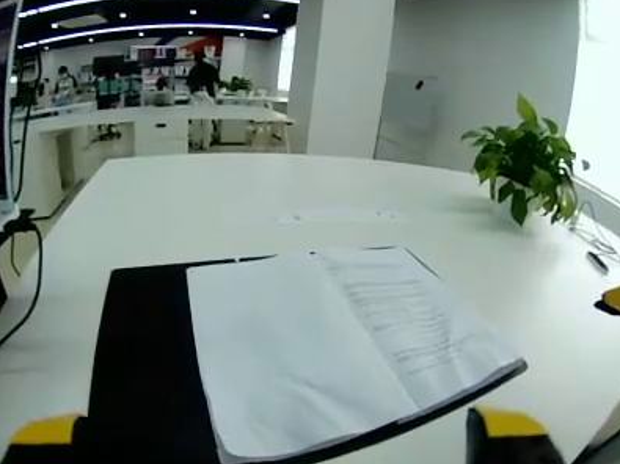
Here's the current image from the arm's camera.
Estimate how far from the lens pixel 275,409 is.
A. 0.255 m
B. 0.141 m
A.
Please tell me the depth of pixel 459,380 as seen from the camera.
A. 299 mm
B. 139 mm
A.
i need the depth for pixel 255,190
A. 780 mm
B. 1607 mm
A.
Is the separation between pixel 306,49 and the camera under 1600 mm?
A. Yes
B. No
B.
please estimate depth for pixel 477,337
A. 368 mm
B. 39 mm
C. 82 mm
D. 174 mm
A.
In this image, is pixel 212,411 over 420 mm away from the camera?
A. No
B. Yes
A.
